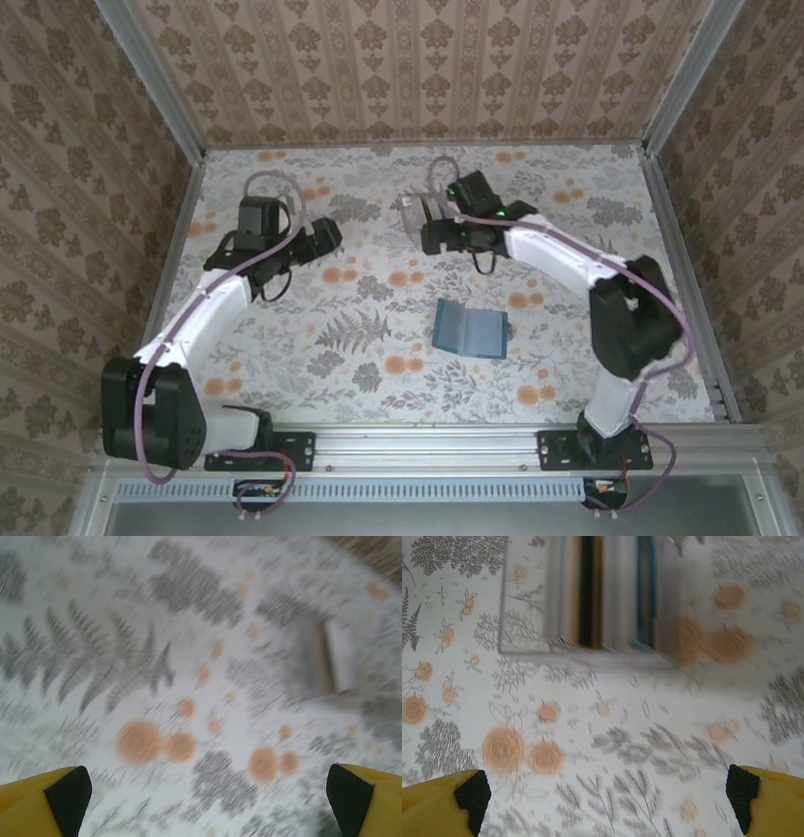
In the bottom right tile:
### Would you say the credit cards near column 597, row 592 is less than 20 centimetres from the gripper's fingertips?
yes

